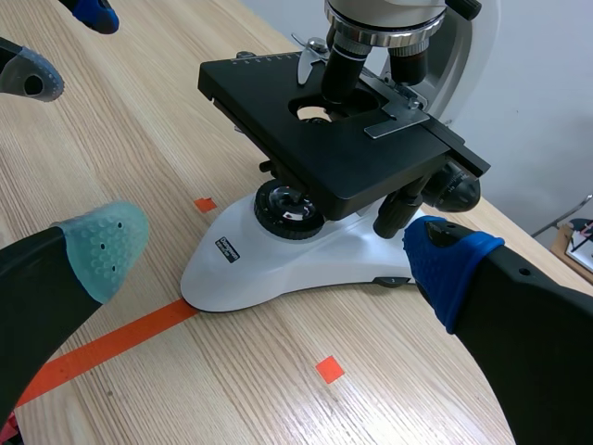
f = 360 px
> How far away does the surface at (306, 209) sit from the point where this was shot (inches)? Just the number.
12.2
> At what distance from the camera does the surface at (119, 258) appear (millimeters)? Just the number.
102
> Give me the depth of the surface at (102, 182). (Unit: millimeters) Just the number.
378
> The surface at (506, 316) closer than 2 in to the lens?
No
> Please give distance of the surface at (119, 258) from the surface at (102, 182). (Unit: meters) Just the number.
0.322
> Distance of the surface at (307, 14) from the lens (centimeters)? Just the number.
112.8
